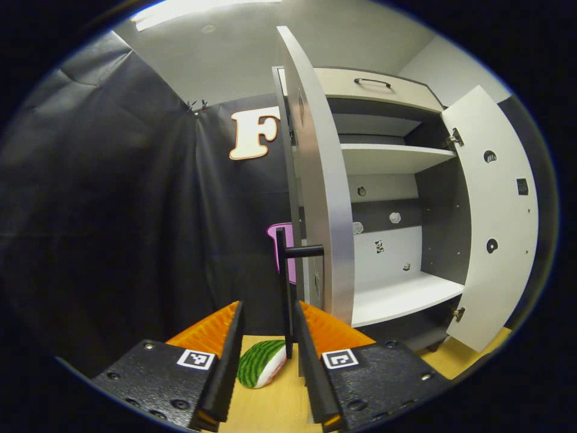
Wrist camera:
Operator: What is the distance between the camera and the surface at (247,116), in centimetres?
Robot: 75.7 centimetres
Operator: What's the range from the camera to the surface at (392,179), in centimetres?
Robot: 63.2 centimetres
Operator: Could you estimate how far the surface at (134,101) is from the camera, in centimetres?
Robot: 34.9 centimetres
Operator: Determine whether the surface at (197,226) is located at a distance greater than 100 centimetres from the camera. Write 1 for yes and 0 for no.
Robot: 0
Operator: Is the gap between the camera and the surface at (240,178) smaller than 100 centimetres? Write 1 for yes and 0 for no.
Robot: 1
